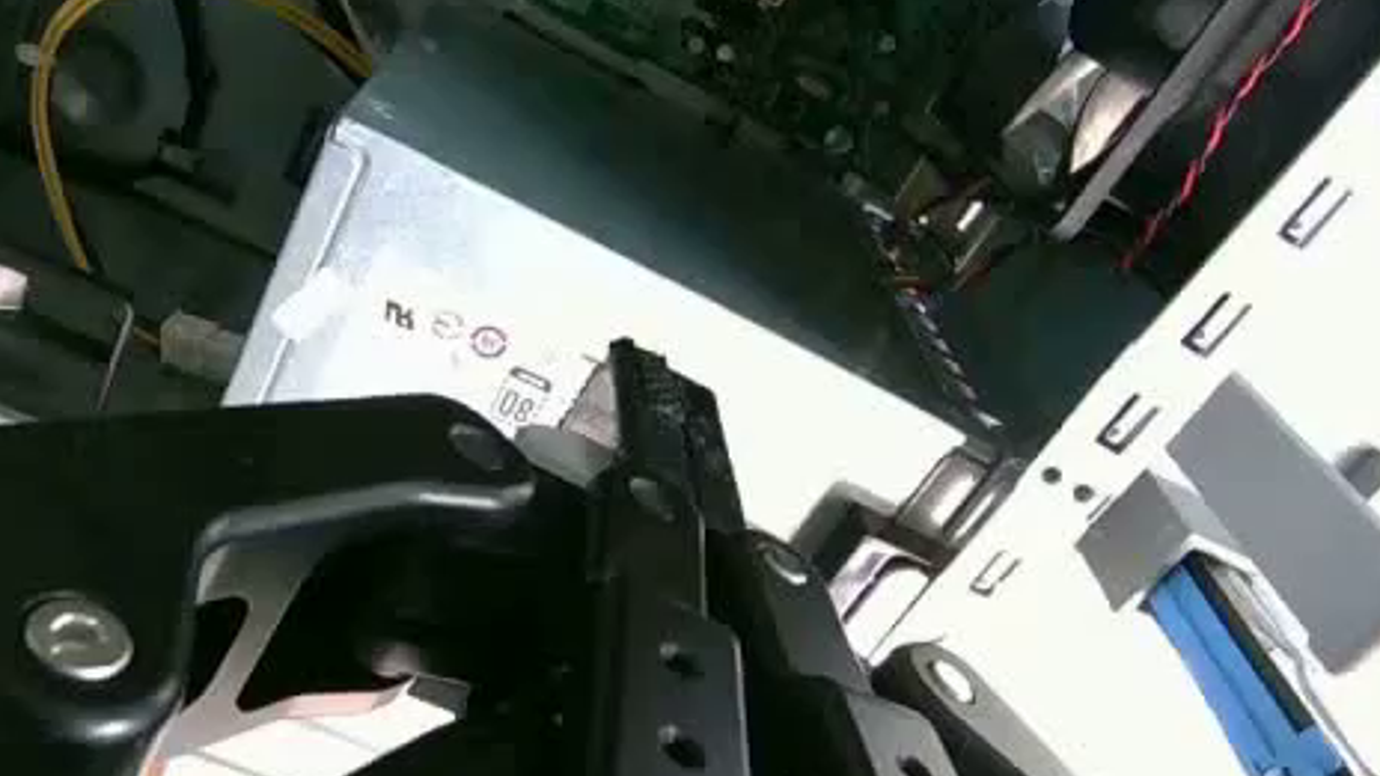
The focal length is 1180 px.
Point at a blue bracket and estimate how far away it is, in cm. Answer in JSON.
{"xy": [1280, 741], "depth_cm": 31.3}
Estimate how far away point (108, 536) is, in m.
0.081
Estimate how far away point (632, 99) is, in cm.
32.3
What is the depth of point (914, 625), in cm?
23.4
